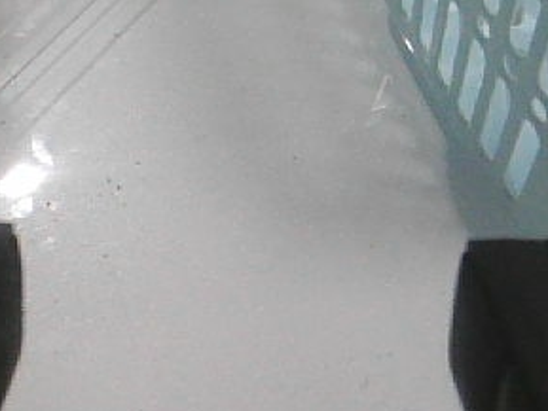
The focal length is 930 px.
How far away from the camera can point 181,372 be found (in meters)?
0.368

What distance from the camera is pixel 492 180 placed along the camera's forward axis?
1.277 ft

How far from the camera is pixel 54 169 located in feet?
1.328

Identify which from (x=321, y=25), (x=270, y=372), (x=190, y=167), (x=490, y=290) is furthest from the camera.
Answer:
(x=321, y=25)

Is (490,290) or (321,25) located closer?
(490,290)

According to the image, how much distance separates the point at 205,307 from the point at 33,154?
0.343ft

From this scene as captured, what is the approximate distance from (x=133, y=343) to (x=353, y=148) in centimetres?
12.7

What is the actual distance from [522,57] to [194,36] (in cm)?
17.9

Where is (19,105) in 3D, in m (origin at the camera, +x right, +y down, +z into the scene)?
(-0.116, -0.045, 0.419)

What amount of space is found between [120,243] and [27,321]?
0.155 ft

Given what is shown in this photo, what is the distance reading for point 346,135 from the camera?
0.418 m

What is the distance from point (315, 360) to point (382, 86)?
0.134m

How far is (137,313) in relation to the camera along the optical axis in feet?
1.238

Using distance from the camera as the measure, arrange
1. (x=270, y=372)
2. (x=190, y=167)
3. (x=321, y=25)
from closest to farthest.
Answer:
(x=270, y=372)
(x=190, y=167)
(x=321, y=25)

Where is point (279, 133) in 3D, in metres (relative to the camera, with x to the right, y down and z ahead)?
(0.003, -0.032, 0.418)

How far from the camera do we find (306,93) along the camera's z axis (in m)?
0.428

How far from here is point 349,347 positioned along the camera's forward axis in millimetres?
374

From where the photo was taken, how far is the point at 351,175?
0.410 m

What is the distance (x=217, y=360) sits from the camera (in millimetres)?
370

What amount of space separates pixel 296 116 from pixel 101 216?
0.098 m

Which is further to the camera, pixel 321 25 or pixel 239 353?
pixel 321 25

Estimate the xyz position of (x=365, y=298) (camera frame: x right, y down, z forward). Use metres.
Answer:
(0.036, 0.037, 0.384)

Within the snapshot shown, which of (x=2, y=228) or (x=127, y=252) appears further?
(x=127, y=252)
